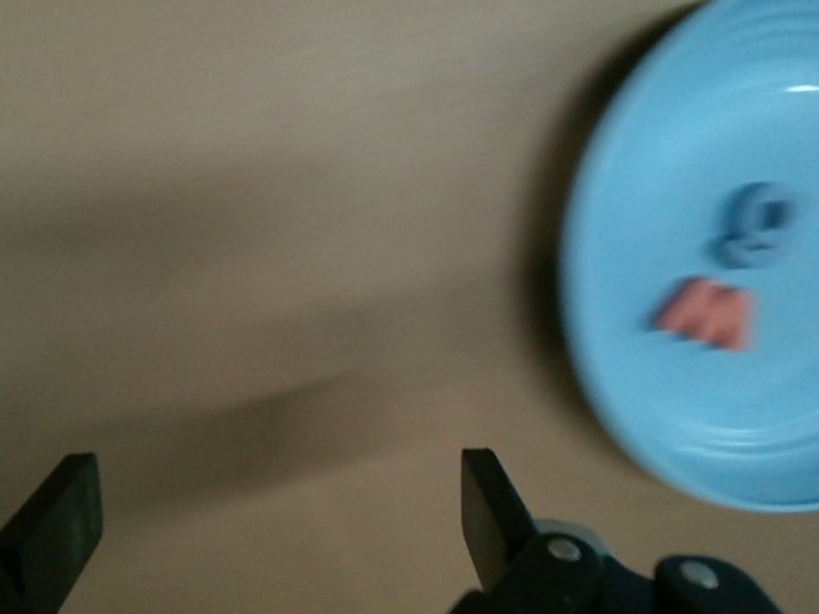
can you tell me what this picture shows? a blurry view of a tan surface with a blue plate holding a blue and a red letter-shaped piece, with black gripper fingers along the bottom.
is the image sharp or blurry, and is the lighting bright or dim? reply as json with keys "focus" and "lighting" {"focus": "blurry", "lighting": "dim"}
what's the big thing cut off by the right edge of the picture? a blue plate
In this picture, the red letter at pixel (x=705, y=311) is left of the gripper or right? Right
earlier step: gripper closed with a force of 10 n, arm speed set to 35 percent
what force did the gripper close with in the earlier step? it closed with a force of 10 n.
